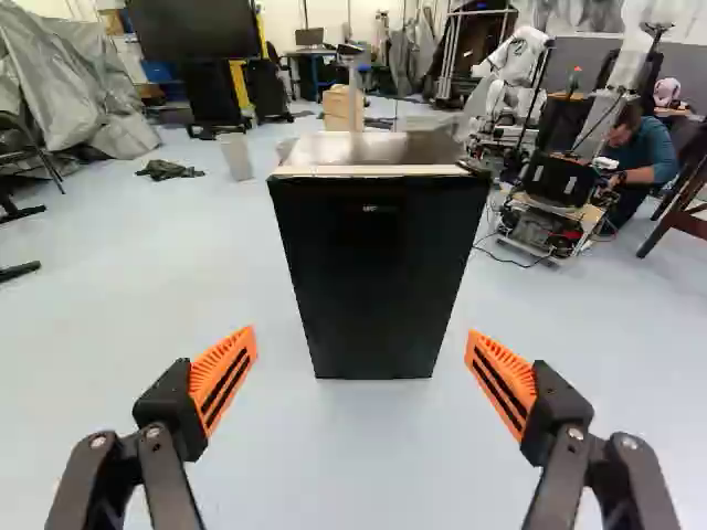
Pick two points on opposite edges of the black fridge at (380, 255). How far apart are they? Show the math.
Actual size ≈ 45.4 cm
Endpoints: (285, 255), (468, 255)
Apparent size = 468 − 285 = 183 px
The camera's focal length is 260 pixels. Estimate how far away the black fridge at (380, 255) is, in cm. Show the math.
Distance = focal length × actual size / apparent size = 260 × 45.4 / 183 = 64.5 cm
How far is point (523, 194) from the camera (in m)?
1.394
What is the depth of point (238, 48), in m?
3.142
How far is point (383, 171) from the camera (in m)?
0.571
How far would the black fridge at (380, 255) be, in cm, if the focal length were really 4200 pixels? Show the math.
Distance = focal length × actual size / apparent size = 4200 × 45.4 / 183 = 1042.0 cm
